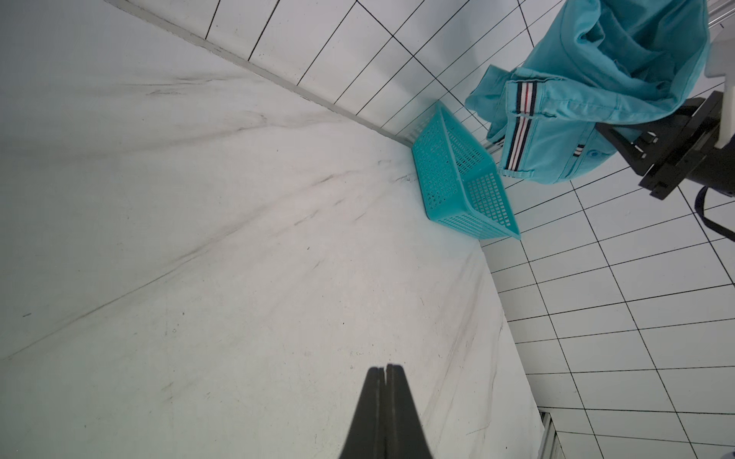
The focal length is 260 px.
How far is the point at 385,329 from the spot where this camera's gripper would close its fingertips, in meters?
0.281

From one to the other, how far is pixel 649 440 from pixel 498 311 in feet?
1.253

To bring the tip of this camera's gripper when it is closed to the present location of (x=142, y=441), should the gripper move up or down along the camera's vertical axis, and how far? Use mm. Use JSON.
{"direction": "down", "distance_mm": 76}

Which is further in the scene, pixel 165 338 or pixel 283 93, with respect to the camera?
pixel 283 93

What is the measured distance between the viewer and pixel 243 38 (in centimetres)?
33.3

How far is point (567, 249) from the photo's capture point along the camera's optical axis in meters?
0.668

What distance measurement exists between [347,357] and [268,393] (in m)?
0.095

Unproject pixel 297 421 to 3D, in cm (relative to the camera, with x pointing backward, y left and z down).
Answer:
(-23.7, 7.5, 16.4)

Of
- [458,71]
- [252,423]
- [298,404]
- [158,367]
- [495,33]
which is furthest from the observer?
[458,71]

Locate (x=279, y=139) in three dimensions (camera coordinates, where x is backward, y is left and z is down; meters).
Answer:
(-0.339, 0.131, -0.112)

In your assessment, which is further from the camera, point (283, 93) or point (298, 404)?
point (283, 93)

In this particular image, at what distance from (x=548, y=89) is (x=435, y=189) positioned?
0.988 ft

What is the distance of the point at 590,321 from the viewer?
63.6cm

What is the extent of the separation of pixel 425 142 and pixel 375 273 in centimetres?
32.7

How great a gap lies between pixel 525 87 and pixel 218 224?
0.323 meters

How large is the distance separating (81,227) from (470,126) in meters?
0.716

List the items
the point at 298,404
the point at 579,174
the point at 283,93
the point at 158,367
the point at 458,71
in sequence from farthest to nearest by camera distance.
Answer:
the point at 458,71 > the point at 283,93 > the point at 579,174 > the point at 298,404 > the point at 158,367

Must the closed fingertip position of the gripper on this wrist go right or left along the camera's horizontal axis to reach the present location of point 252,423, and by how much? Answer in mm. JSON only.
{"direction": "left", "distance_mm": 104}

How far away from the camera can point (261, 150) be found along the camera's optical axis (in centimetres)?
31.2

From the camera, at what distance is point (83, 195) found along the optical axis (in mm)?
184

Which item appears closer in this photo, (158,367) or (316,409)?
(158,367)

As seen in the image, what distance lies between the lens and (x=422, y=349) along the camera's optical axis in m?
0.408

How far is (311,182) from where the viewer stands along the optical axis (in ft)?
1.162

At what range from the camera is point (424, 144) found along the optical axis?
0.581 meters

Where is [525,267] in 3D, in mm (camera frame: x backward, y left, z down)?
(-726, -409, 98)

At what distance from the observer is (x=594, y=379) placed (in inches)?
24.81

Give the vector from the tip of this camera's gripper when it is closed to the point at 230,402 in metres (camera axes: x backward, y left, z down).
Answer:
(-0.110, 0.119, 0.078)
